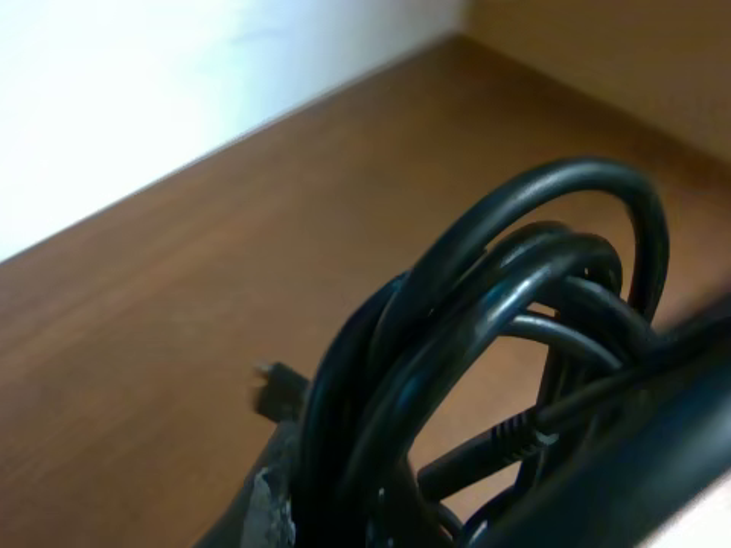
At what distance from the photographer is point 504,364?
0.498 metres

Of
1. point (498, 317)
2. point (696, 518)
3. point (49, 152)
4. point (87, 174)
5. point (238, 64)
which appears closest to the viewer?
point (498, 317)

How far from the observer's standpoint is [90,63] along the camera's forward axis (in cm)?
48.2

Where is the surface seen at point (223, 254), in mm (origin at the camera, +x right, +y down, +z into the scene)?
(-163, -22, 557)

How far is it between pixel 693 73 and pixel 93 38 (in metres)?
0.756

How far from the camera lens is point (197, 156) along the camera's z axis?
652 mm

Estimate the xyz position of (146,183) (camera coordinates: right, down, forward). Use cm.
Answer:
(-27.9, -11.6, 61.7)

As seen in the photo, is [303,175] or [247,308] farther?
[303,175]

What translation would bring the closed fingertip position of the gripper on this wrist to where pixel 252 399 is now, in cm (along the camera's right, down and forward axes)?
(-10.1, 8.3, 36.1)

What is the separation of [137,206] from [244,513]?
603 millimetres

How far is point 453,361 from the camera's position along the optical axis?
0.077 metres

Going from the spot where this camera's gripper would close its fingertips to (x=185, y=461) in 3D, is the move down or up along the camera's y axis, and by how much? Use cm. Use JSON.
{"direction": "down", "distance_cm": 12.8}

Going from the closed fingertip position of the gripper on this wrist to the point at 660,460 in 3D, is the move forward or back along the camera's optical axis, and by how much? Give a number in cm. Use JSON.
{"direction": "back", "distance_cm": 4.5}

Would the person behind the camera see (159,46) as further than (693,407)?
Yes

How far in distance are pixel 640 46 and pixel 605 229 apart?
31.7 cm

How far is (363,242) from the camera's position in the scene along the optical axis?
1.912ft

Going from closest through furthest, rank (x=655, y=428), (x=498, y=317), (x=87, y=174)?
(x=655, y=428)
(x=498, y=317)
(x=87, y=174)

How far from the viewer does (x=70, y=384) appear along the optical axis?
45.1 cm

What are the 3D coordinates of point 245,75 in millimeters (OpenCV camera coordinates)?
(-157, -260, 638)

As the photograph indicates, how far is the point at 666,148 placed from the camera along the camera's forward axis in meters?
0.732

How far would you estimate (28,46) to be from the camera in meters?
0.433

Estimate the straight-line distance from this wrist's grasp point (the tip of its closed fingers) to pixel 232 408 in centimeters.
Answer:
38.4

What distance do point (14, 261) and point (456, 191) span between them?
0.530 metres

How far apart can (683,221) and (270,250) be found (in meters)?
0.518

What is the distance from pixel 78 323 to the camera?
1.610 ft

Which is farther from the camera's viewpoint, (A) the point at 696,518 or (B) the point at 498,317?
(A) the point at 696,518

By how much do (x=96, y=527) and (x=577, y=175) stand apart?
444mm
